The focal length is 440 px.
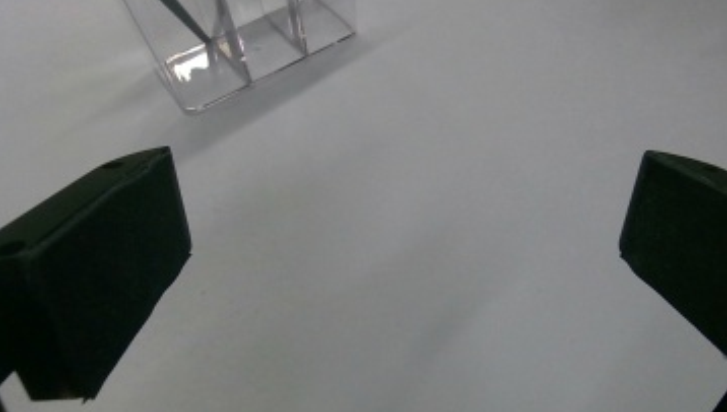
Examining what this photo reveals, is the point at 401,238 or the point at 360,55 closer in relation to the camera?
the point at 401,238

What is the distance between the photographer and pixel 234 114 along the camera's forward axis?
10.42 inches

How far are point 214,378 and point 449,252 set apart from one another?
0.117 m

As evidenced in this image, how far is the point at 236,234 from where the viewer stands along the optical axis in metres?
0.220

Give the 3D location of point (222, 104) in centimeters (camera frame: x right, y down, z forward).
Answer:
(-8.5, -6.2, 27.0)

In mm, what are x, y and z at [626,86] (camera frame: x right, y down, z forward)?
(162, -74, 264)

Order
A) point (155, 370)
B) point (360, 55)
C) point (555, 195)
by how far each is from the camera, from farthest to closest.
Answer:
point (360, 55) > point (555, 195) > point (155, 370)

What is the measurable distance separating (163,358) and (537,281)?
0.549 ft

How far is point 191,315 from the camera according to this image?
19.9 centimetres

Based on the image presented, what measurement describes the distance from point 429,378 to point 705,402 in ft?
0.361

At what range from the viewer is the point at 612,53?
0.280 m

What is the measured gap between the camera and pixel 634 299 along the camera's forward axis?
0.193 meters

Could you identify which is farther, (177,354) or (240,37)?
(240,37)

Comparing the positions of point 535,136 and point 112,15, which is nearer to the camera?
point 535,136

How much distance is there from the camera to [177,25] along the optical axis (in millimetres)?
222

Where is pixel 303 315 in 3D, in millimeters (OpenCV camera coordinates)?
(-26, 48, 196)

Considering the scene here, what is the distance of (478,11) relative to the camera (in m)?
0.310

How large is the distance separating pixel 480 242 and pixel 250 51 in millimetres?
170

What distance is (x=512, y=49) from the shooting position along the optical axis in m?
0.286

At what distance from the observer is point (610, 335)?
18.5 cm

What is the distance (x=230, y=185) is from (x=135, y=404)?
0.359 feet

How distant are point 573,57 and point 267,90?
0.649 ft

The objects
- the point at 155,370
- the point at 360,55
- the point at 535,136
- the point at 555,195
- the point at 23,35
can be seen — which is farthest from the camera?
the point at 23,35
